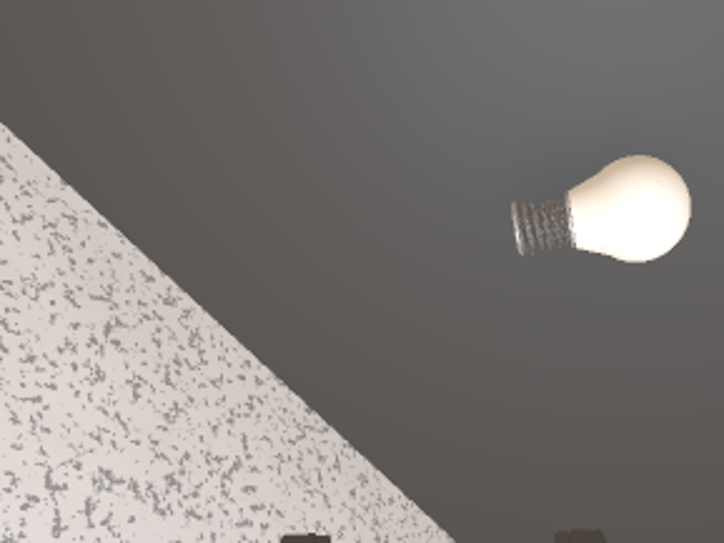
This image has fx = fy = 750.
Q: Which is farther out, the spot at pixel column 367, row 173 or the bulb at column 612, row 213?
A: the spot at pixel column 367, row 173
Q: I'd like to know the distance between the spot at pixel column 58, row 261 and the bulb at column 612, row 213.
A: 13.6 in
Q: If I drew a straight line from the spot at pixel column 86, row 103 to the spot at pixel column 359, row 6, how long would it be?
A: 2.8 in
